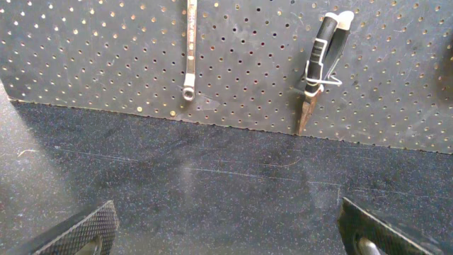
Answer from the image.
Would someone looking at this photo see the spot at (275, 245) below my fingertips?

Yes.

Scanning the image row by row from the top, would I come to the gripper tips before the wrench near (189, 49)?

No.

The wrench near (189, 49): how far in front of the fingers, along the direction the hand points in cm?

Counting only the direction the gripper points, the wrench near (189, 49) is ahead of the jaw tips by 23.4cm.

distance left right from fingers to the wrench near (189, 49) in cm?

To be in line with the wrench near (189, 49), the fingertips should slide 5.7cm left.

